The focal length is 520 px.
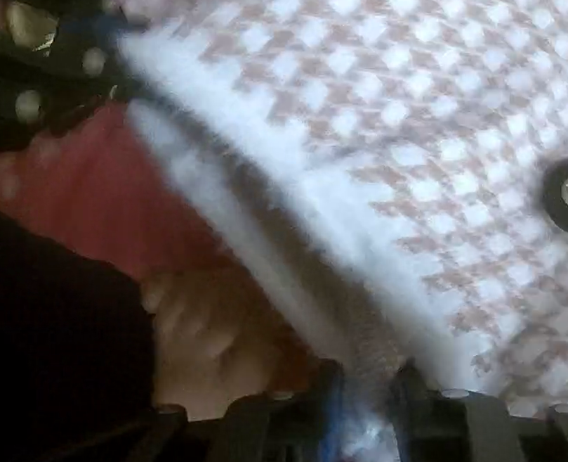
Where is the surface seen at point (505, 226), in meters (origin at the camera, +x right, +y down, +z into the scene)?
(0.067, -0.002, 0.150)

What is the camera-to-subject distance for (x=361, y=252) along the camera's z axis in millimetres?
142

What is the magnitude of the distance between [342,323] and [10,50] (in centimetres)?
14.9

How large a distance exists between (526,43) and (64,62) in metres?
0.17

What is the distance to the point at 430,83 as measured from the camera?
0.518ft

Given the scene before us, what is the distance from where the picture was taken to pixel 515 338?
0.14 m

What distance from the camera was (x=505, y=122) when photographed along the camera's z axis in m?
0.16

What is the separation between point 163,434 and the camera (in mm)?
80

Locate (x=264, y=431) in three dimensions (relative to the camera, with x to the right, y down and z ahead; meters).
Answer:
(-0.004, 0.033, 0.082)

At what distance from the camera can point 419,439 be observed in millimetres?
86

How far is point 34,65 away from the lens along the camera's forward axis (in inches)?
6.66

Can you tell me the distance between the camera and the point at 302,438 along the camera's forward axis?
8.7 cm

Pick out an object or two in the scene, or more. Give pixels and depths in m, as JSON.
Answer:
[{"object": "cardigan", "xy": [493, 61], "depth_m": 0.161}]
